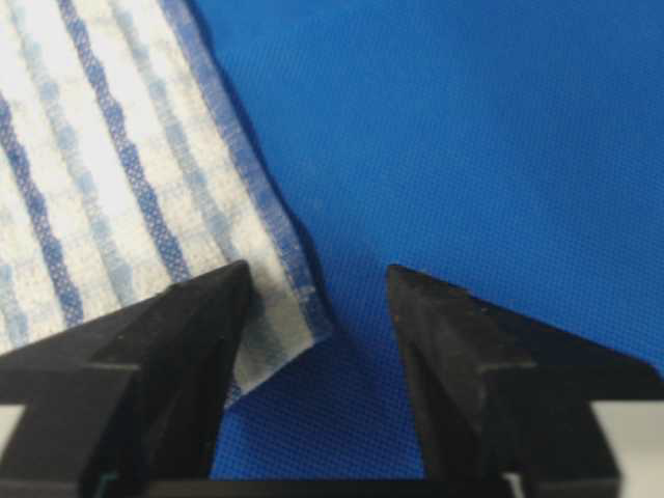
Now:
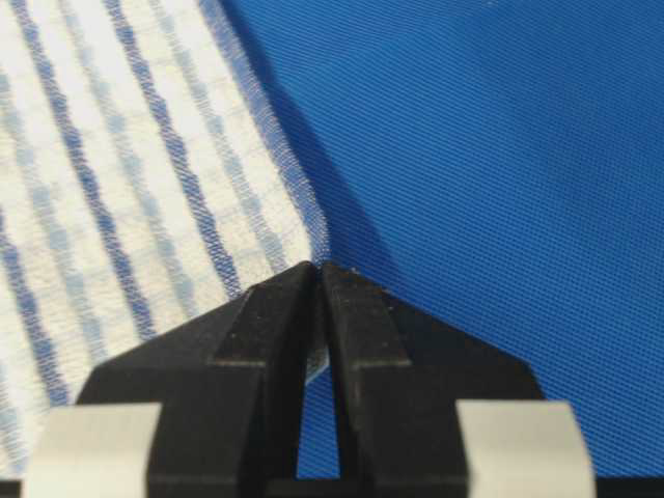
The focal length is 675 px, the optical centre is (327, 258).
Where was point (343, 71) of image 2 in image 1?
[294, 28]
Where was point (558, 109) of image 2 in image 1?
[529, 65]
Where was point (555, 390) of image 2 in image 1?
hidden
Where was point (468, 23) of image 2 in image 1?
out of view
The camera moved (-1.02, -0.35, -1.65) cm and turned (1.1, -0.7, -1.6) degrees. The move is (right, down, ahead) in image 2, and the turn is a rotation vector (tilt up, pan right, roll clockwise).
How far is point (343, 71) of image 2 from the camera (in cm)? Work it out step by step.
Same point in image 1: (294, 28)
Lens distortion: small
With the camera's turn undone = (294, 28) rotated by (-1.1, 0.7, 1.6) degrees = (309, 42)
Disparity in x = 309 - 343 = -34 px
Pixels from centre = 309 - 327 = -18 px
Depth = (focal length · move right - pixels from centre · move ahead) / disparity = (675 · (-1.02) - (-18) · (-1.65)) / (-34) = (-688.5 - 29.7) / (-34) = -718.2 / (-34) = 21.1 cm
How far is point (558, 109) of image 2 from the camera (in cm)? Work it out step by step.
Same point in image 1: (529, 65)
Lens distortion: small
With the camera's turn undone = (529, 65) rotated by (-1.1, 0.7, 1.6) degrees = (542, 84)
Disparity in y = 84 - 109 = -25 px
Pixels from centre = 84 - 258 = -174 px
Depth = (focal length · move down - pixels from centre · move ahead) / disparity = (675 · (-0.35) - (-174) · (-1.65)) / (-25) = (-236.25 - 287.1) / (-25) = -523.35 / (-25) = 20.9 cm
